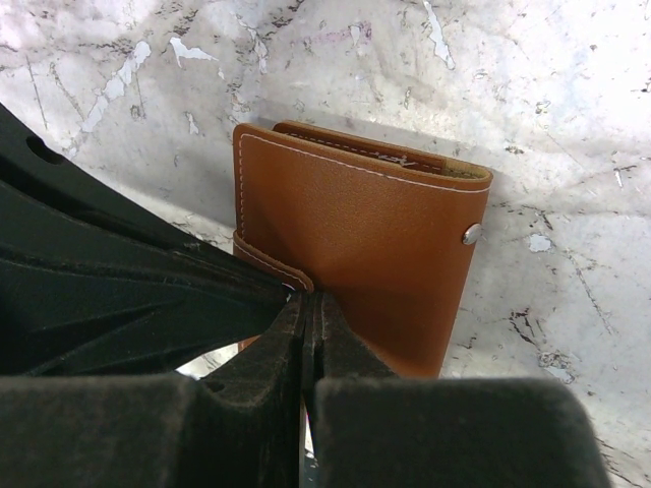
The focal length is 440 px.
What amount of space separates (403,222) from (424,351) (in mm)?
46

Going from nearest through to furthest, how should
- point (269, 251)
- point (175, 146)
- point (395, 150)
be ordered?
point (395, 150)
point (269, 251)
point (175, 146)

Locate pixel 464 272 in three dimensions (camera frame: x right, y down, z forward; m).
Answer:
(0.040, 0.008, 0.126)

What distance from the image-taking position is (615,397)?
130mm

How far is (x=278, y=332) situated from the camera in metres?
0.10

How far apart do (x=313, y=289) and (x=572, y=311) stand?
78 mm

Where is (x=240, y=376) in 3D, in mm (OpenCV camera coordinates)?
(-15, 23, 78)

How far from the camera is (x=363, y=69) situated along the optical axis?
12.5cm

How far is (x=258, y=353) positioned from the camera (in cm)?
9.1

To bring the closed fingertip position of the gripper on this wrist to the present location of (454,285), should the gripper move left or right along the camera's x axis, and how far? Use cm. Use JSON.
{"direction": "right", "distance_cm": 4.2}

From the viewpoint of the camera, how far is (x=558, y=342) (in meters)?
0.13

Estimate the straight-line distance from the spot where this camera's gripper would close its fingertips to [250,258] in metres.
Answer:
0.03

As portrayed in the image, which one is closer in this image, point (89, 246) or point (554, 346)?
point (89, 246)

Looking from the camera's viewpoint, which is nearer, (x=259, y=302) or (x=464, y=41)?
(x=464, y=41)

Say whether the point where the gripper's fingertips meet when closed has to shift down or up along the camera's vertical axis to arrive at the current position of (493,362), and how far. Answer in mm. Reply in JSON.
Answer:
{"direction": "down", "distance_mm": 20}

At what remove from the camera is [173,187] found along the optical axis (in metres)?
0.19

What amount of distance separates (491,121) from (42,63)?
0.626 ft

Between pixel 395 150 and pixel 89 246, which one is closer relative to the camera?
pixel 89 246

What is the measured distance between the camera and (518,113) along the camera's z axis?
0.11 metres

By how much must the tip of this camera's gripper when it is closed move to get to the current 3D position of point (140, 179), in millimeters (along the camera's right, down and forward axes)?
(-77, -48, 45)

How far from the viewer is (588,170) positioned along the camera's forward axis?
0.355 ft

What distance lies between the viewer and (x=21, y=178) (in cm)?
10.1

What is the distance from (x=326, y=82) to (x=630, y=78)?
0.08 m

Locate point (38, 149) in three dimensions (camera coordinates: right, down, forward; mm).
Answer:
(-71, -23, 109)

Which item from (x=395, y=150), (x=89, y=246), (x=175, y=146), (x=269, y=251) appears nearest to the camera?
(x=89, y=246)

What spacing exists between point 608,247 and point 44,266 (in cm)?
13.6

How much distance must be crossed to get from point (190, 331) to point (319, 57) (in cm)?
9.1
